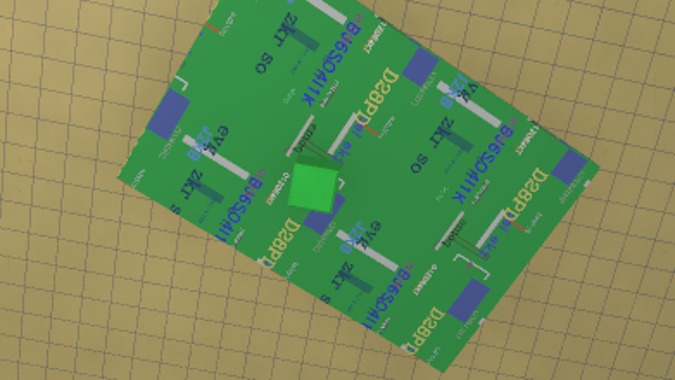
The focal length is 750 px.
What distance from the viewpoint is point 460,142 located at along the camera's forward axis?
1.250ft

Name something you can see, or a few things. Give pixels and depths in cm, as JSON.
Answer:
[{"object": "book", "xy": [394, 139], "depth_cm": 38.2}, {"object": "cube", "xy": [313, 183], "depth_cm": 36.6}]

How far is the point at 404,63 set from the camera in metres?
0.37

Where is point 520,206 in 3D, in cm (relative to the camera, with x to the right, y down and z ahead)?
(9.6, 0.9, 38.9)

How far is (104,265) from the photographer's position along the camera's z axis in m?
0.43

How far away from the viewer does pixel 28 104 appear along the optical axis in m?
0.41

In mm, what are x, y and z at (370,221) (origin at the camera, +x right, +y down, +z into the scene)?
(18, 17, 393)

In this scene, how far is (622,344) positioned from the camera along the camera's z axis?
435 millimetres

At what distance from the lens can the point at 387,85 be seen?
37.5cm

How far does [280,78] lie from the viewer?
0.38 m

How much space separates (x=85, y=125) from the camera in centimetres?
41.0
